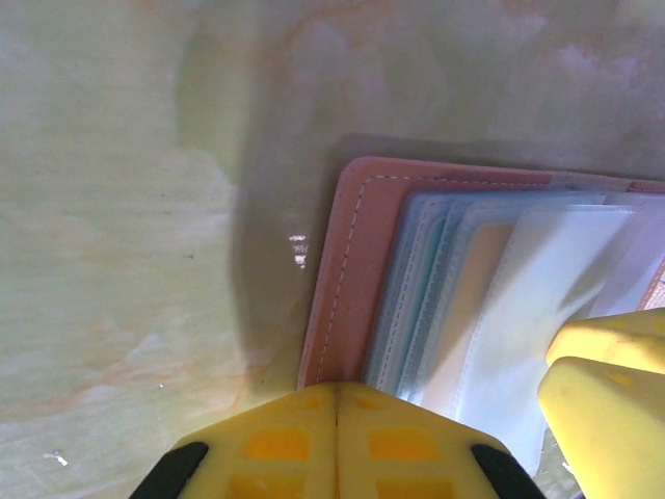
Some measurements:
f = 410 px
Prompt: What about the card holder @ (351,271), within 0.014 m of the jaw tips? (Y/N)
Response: N

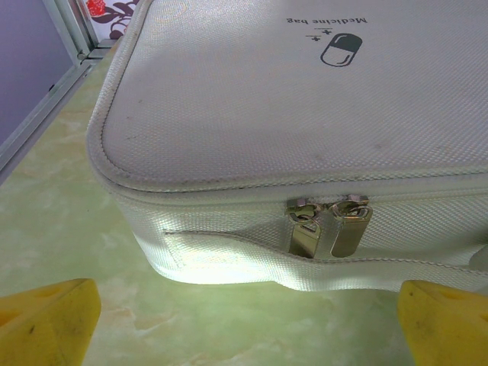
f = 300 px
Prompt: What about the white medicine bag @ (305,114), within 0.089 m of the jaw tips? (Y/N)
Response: Y

